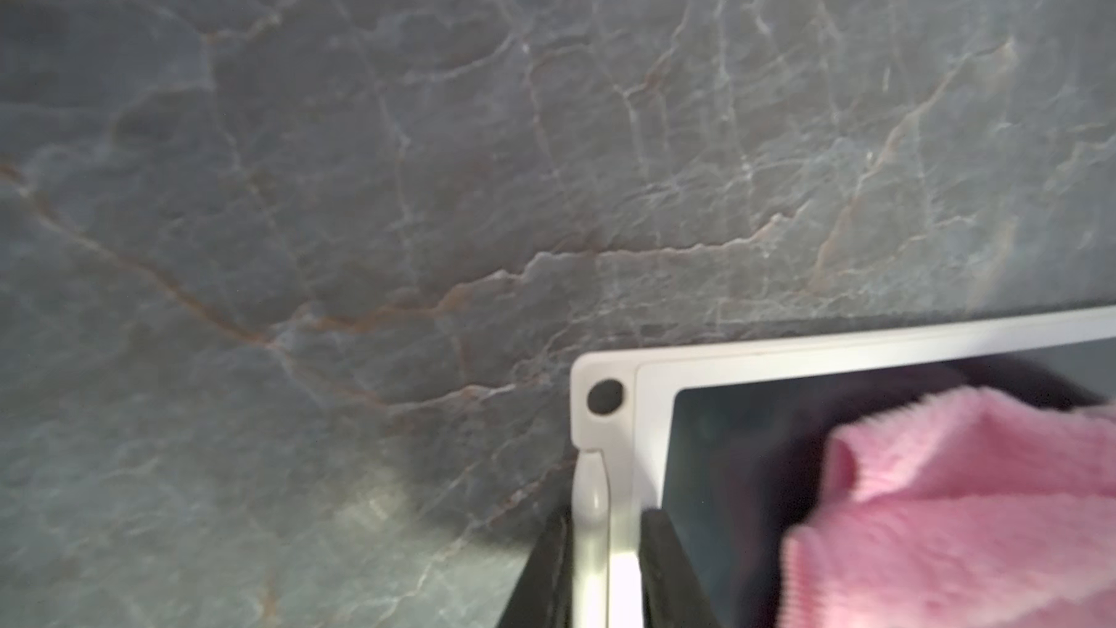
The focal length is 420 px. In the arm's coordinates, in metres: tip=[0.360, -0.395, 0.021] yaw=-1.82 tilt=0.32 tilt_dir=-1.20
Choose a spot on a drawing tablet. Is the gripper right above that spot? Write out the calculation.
Drawing tablet: pixel (650, 440)
Spot straight below the gripper: (593, 533)
Error right in the picture ≈ 0.013 m
Error up in the picture ≈ 0.023 m
Picture right, in the arm's axes = (cos(yaw), sin(yaw)) = (cos(-1.82), sin(-1.82)) = (-0.247, -0.969)
Picture up, in the arm's axes = (-sin(yaw), cos(yaw)) = (0.969, -0.247)
Move = error right × picture right + error up × picture up = 0.013 × (-0.247, -0.969) + 0.023 × (0.969, -0.247) = (0.019, -0.018) m
New position = tip + move = (0.360, -0.395) + (0.019, -0.018) = (0.379, -0.413) m
Distance to move = √(0.019² + (-0.018)²) = 0.026 m
Lined up (within 0.02 m)? 0.026 ≥ 0.02, so no
